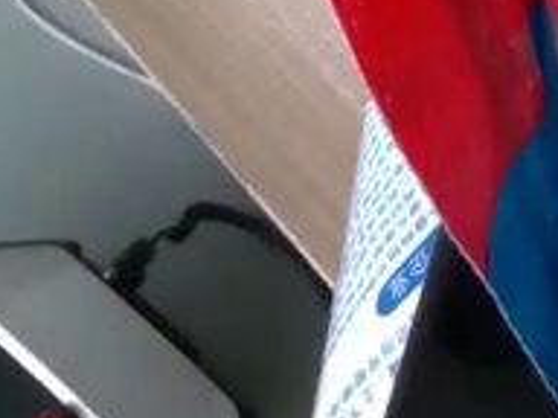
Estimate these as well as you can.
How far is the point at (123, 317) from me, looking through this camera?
43 in.

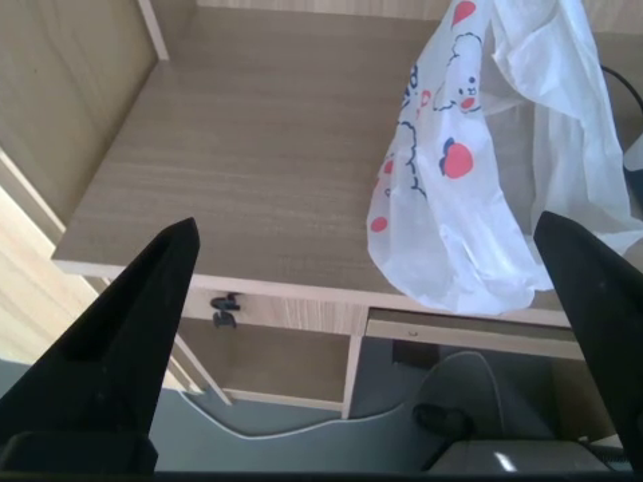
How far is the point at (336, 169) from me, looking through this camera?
20 in.

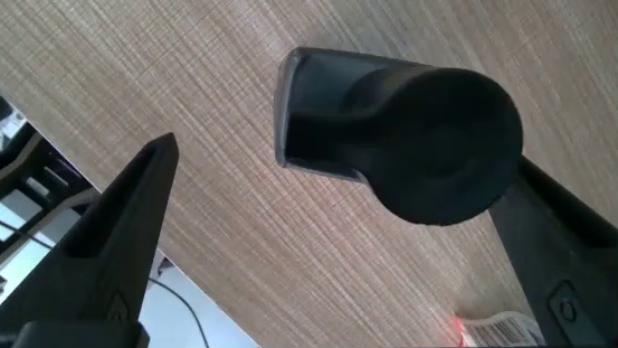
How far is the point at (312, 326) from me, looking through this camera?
9 in.

